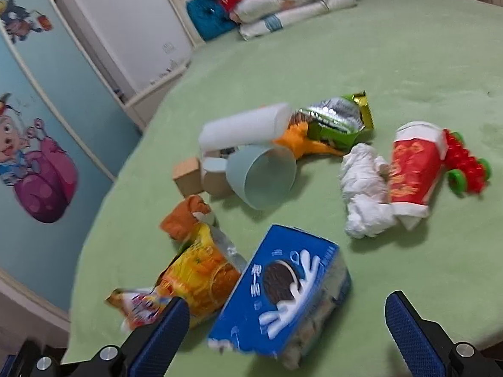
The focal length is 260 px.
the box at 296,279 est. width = 5.7 centimetres
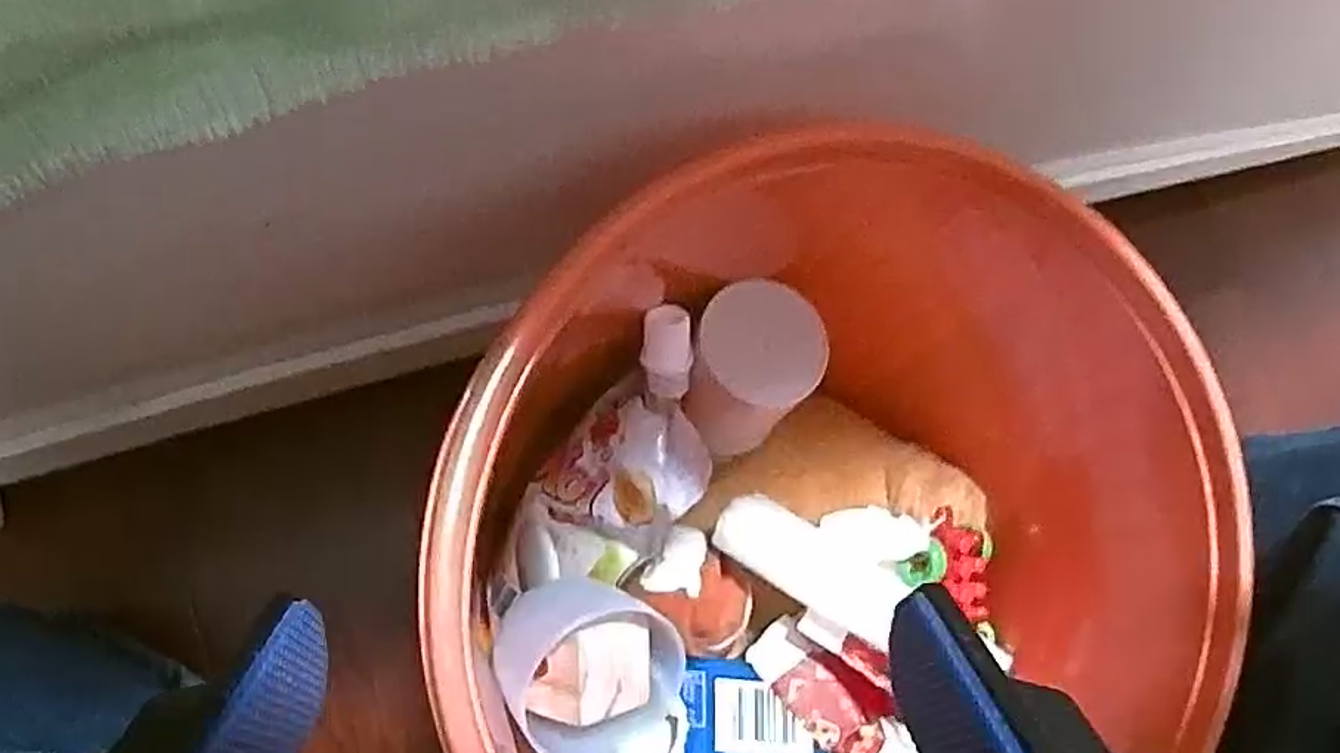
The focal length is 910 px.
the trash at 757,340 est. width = 5.7 centimetres
